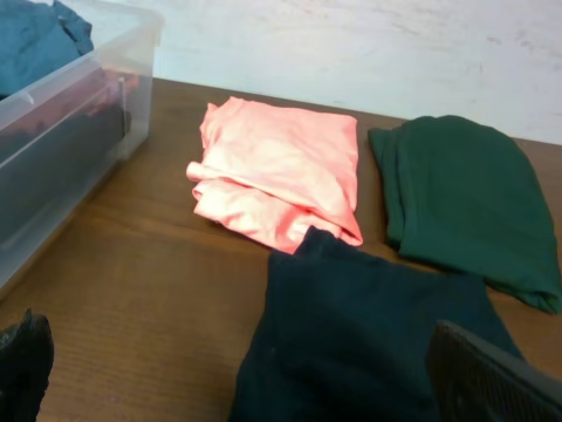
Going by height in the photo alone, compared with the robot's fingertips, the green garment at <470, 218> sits higher.
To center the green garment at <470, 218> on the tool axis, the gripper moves 20.6 cm right and 7.7 cm down.
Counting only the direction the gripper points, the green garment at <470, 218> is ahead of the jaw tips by 23.5 cm.
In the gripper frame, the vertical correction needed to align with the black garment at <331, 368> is 10.6 cm down.
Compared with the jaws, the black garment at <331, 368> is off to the right.
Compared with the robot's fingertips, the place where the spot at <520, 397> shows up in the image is lower.
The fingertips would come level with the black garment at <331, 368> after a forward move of 9.2 cm.
